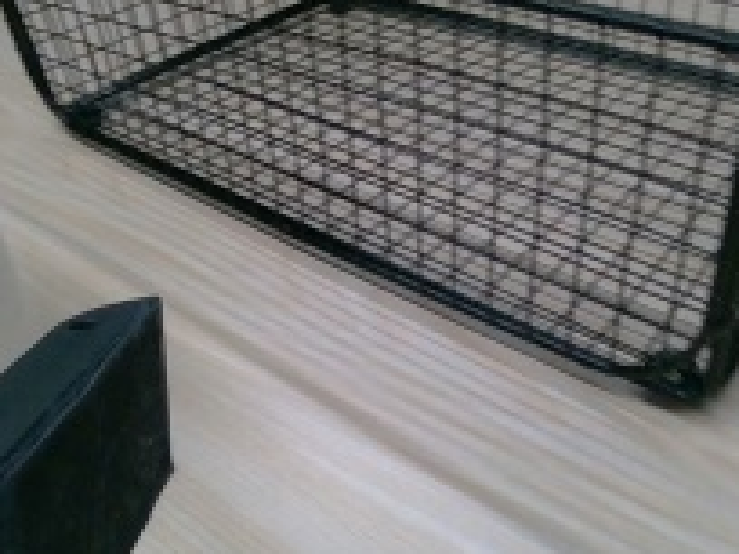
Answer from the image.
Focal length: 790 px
viewer distance to the surface at (262, 74) (centimetres): 41.4
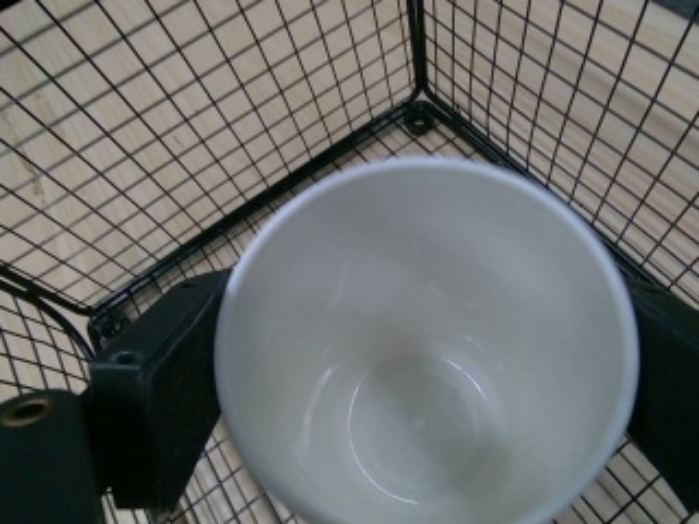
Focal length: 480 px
viewer distance to the cup at pixel (427, 337) (centimetres): 12.5
